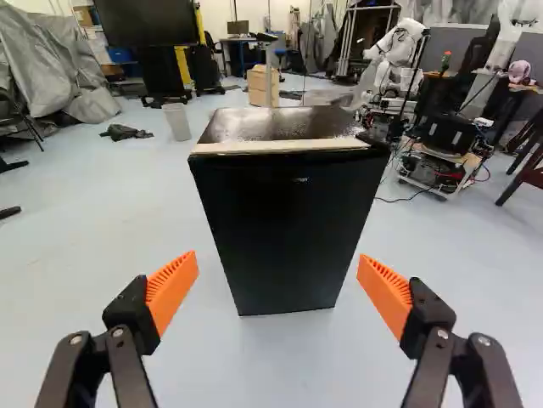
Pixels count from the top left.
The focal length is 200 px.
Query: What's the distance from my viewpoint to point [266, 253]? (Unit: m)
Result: It's 0.670 m away.
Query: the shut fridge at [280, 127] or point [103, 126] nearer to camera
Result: The nearer one is the shut fridge at [280, 127].
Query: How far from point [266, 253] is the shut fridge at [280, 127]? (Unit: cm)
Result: Roughly 39.8 cm in a straight line.
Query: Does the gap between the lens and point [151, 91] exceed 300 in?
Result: Nope
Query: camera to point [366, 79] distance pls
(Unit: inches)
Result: Somewhere near 103.8 in.
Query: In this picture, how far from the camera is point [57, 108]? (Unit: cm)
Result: About 281.7 cm.
